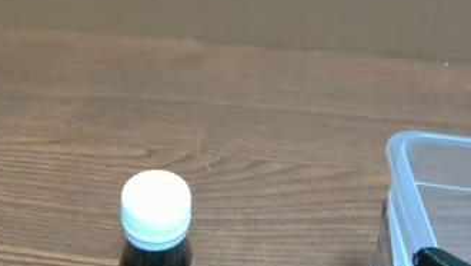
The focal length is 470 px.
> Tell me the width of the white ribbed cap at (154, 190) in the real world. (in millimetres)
approximately 28 mm
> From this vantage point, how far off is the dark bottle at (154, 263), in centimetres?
approximately 18.5 cm
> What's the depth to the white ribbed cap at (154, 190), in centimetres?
approximately 19.6 cm
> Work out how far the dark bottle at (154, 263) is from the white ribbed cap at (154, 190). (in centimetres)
approximately 2.9 cm
